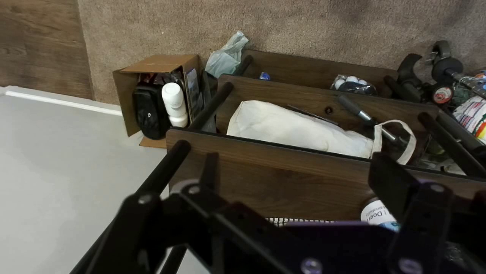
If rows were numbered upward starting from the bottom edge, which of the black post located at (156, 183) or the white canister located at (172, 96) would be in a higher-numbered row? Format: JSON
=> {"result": "the white canister"}
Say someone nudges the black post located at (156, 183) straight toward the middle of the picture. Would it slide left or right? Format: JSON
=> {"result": "right"}
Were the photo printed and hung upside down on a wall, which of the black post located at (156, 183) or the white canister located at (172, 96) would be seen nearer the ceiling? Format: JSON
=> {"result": "the black post"}
